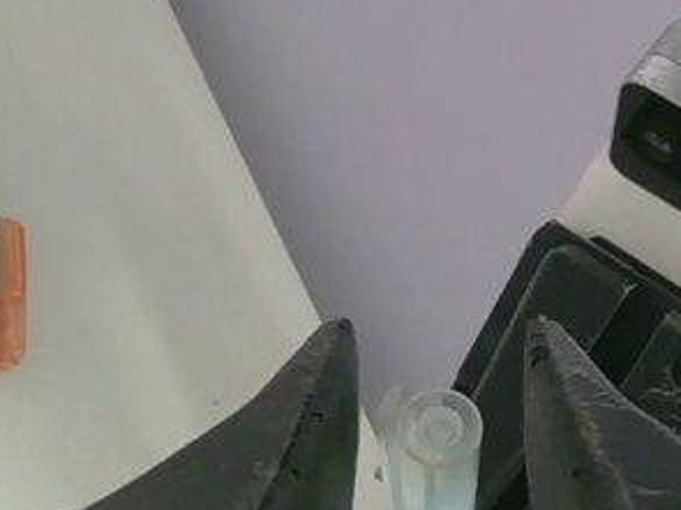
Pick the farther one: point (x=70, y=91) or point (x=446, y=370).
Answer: Point (x=446, y=370)
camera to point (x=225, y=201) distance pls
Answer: Roughly 80.0 centimetres
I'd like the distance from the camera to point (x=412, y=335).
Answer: Roughly 84.5 centimetres
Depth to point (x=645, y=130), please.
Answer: Roughly 22.5 centimetres
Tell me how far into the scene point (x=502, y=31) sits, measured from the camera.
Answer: Roughly 80.1 centimetres
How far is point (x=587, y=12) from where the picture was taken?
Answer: Roughly 76.7 centimetres
